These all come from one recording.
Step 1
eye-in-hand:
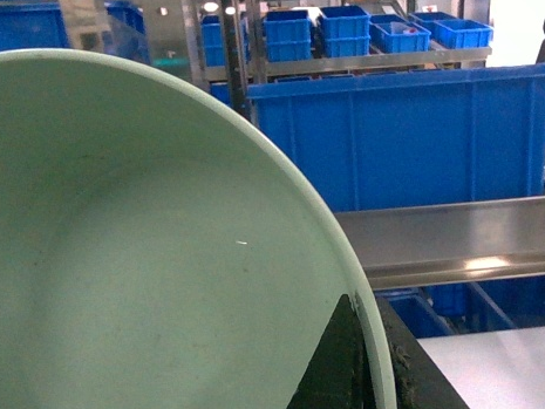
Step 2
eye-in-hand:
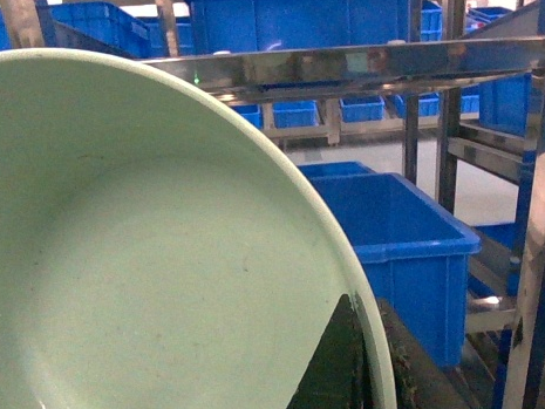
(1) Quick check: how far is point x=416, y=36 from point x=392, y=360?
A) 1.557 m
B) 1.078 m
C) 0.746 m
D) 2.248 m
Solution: B)
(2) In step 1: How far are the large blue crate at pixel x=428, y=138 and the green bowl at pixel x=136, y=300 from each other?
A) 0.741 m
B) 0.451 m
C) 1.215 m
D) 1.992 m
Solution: B)
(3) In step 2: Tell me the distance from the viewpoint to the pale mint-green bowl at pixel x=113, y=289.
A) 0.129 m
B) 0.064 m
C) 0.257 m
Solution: A)
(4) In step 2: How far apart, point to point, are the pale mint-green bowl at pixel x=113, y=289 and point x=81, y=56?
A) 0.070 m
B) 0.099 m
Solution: A)
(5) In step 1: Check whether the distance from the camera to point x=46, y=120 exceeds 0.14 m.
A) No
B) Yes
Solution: A)
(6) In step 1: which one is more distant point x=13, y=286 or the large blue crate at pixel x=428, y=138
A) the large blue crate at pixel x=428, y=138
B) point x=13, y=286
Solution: A)
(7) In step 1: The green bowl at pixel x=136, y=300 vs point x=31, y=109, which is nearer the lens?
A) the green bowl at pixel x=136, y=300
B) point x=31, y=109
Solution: B)
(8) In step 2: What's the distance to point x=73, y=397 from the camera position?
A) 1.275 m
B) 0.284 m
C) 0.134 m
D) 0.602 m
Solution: C)
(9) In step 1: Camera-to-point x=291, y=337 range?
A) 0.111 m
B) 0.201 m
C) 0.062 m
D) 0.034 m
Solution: A)
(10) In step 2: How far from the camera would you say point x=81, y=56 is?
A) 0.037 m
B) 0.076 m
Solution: B)
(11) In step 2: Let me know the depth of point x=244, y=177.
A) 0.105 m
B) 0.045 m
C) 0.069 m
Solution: A)
